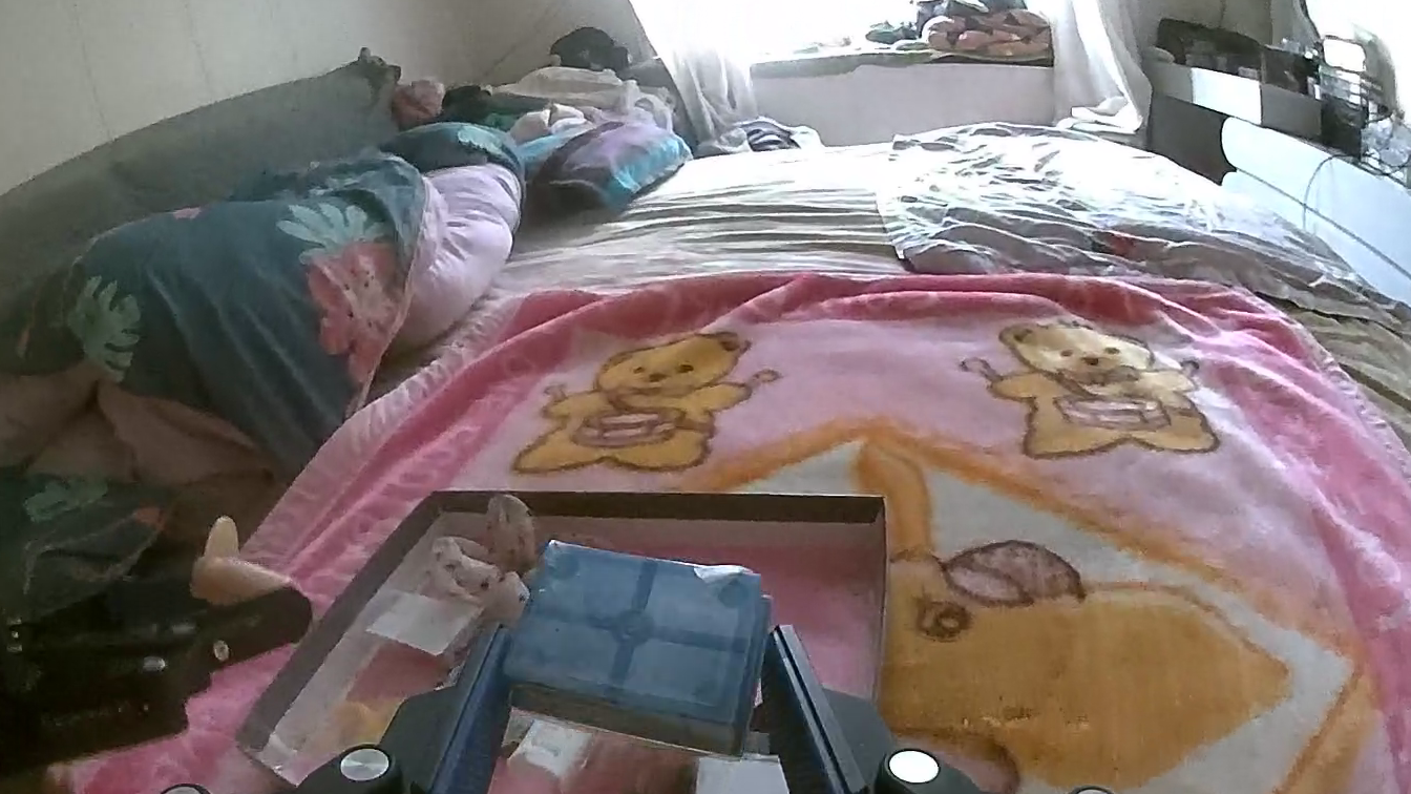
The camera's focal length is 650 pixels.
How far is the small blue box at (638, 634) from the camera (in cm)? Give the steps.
Real size ≈ 3.0 cm
Opposite edges: (619, 729), (654, 559)
Apparent size = √((654 - 619)² + (729 - 559)²) = 174 px
Depth = focal length × real size / apparent size = 650 × 3.0 / 174 = 11.2 cm
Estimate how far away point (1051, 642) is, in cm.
25.6
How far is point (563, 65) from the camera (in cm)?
220.5
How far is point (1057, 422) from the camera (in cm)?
38.0
